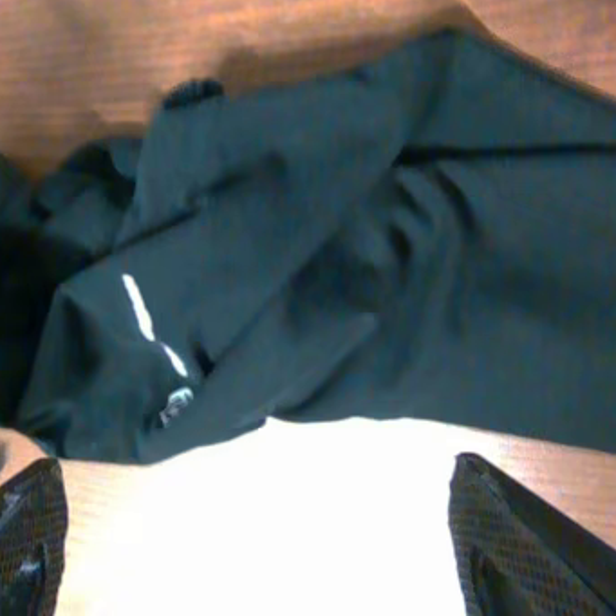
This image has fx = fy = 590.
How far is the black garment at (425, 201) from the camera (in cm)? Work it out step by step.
True span ~ 17.5 cm
Endpoints: (394, 416), (451, 32)
Span in the image = sqrt((451 - 394)**2 + (416 - 32)**2) = 388 px
Distance = focal length * true span / span in the image = 590 * 17.5 / 388 = 26.6 cm
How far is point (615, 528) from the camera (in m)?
0.259
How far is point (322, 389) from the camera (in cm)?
28.4
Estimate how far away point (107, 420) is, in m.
0.311
